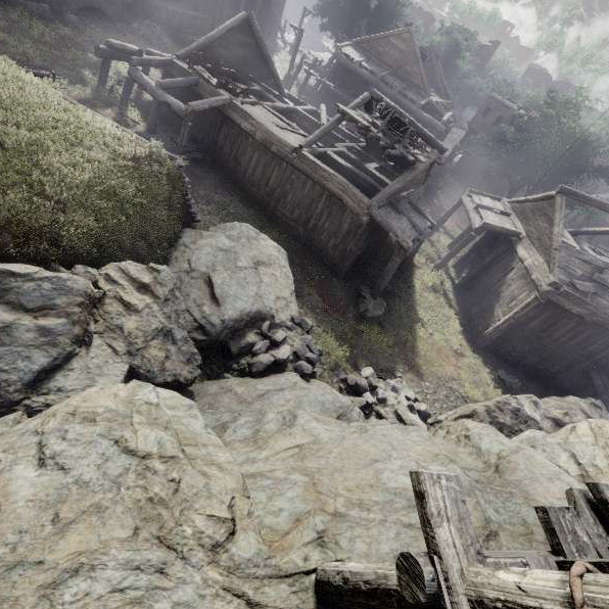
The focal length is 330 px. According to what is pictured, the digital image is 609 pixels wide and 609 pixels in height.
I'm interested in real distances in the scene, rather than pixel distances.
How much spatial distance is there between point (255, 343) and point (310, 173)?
8840 millimetres

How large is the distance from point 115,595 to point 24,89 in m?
12.6

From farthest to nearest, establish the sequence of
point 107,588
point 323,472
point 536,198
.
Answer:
point 536,198 → point 323,472 → point 107,588

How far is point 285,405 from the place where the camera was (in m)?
9.17

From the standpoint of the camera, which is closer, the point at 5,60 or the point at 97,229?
the point at 97,229

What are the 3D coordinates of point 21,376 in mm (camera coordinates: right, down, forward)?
(-5509, 1398, 6279)

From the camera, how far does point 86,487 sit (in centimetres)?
407

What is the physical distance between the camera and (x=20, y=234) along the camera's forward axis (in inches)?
286

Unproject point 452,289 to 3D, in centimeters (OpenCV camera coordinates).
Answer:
(923, -95, 2072)

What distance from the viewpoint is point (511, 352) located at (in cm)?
1804

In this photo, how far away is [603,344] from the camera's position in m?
16.7

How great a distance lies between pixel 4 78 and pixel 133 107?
323 inches

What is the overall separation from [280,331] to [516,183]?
29450 millimetres

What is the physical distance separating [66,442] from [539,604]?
517cm

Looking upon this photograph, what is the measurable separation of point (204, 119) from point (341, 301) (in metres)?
12.3

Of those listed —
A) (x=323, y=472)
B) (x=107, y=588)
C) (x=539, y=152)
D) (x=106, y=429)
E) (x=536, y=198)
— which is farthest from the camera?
(x=539, y=152)

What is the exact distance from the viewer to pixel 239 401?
8844 millimetres

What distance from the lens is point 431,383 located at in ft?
47.4

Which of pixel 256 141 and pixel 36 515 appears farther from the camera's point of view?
pixel 256 141

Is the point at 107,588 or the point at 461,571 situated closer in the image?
the point at 461,571

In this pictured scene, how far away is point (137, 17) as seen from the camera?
918 inches

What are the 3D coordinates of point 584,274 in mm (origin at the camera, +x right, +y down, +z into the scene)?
(13285, -1448, 15796)

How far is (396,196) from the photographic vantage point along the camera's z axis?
16.6m
